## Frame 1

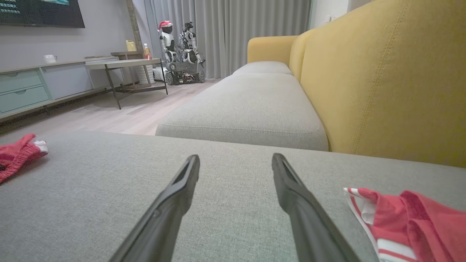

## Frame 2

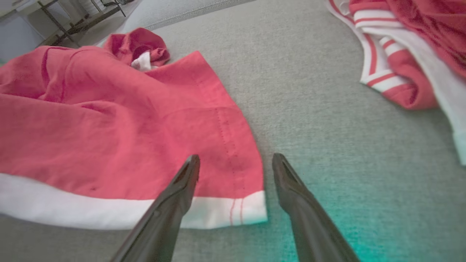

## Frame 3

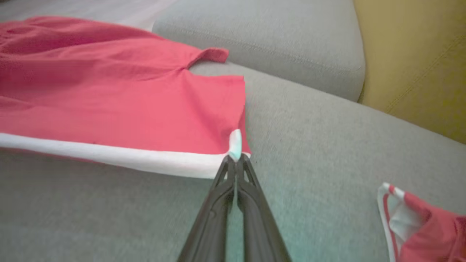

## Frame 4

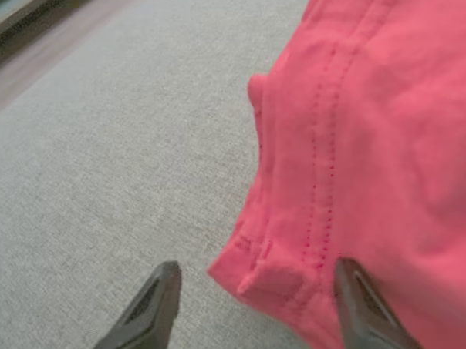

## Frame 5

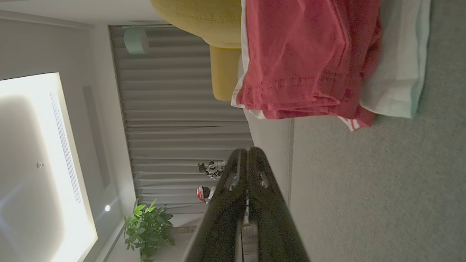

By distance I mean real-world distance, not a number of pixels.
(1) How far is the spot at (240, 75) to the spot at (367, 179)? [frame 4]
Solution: They're about 0.15 m apart.
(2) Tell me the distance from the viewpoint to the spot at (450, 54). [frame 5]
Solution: Roughly 0.13 m from the viewpoint.
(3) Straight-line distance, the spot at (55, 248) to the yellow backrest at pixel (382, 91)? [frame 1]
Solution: That's roughly 0.57 m.
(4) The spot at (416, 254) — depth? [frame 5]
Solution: It's about 0.16 m away.
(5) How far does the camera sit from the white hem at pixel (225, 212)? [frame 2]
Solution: About 0.10 m.
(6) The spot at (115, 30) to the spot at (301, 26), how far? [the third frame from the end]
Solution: Estimated: 0.40 m.
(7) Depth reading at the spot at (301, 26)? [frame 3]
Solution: About 0.43 m.
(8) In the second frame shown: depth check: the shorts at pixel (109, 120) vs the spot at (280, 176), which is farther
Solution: The shorts at pixel (109, 120) are deeper.
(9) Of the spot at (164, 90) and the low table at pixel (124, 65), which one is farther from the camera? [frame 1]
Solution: The spot at (164, 90) is the more distant one.
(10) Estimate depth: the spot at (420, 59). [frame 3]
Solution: Depth: 0.30 m.
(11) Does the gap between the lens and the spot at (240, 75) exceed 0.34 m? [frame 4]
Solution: No
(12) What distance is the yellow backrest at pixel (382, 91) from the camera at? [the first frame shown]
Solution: Roughly 0.37 m.
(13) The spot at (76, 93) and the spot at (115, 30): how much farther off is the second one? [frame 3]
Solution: Roughly 0.06 m farther from the camera.
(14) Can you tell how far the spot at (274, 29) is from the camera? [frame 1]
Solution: I'd estimate 3.10 m.
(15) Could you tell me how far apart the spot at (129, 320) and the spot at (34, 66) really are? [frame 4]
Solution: ~1.83 m
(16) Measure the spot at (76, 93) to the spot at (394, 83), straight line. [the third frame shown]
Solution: 0.54 m or so.
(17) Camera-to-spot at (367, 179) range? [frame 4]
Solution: That's 0.10 m.
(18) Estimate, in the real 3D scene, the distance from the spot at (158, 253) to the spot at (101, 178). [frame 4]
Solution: They're about 0.08 m apart.
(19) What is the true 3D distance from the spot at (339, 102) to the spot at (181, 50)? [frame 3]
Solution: 0.25 m or so.
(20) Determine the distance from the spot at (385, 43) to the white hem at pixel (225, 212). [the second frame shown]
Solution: Around 0.15 m, point to point.
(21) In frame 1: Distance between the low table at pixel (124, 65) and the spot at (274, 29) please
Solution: My estimate is 2.55 m.
